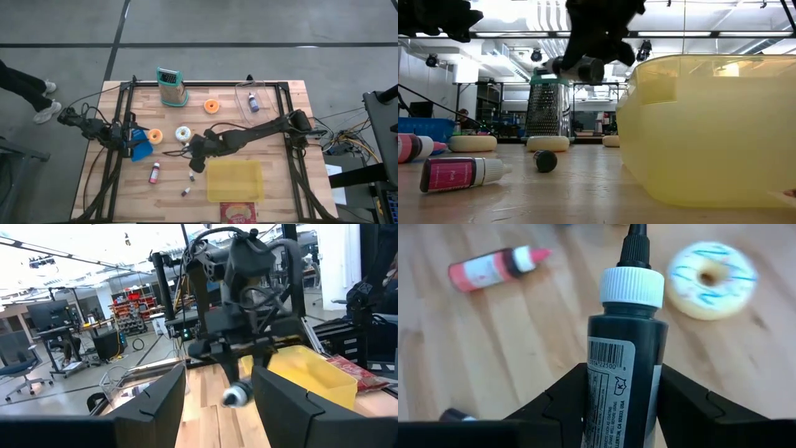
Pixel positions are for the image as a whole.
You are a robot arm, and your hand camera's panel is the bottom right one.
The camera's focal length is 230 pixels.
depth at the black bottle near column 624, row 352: 8.2 cm
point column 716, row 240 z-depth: 25.5 cm
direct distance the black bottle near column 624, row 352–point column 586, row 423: 3.4 cm
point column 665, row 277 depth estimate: 25.2 cm
